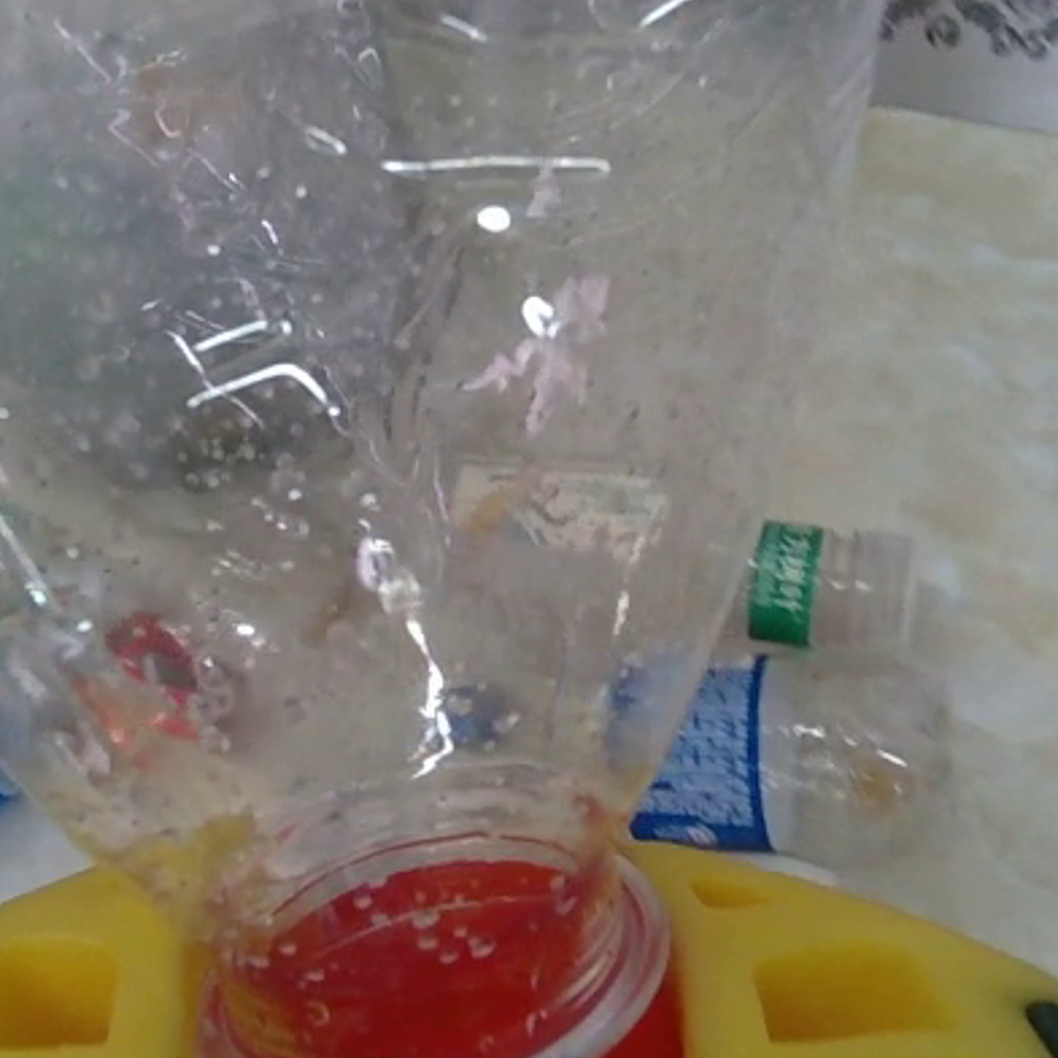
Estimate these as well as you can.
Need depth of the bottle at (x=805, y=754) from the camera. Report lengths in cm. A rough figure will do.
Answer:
about 29 centimeters
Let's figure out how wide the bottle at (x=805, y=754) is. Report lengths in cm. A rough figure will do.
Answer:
about 7 centimeters
